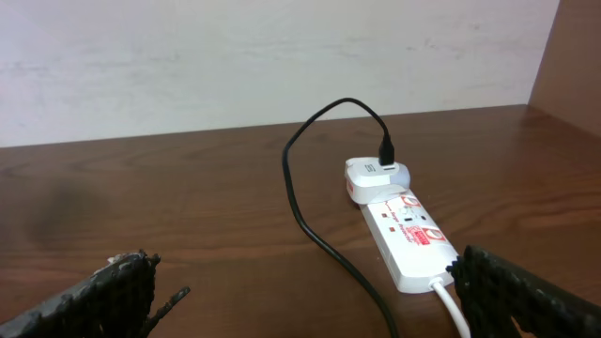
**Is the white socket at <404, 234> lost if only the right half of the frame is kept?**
no

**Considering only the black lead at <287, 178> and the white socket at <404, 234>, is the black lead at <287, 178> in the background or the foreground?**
the background

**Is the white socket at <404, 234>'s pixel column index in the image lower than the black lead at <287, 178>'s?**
no

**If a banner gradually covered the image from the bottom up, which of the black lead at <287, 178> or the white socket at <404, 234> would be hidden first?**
the white socket

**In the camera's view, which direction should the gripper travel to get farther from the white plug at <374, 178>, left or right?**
left

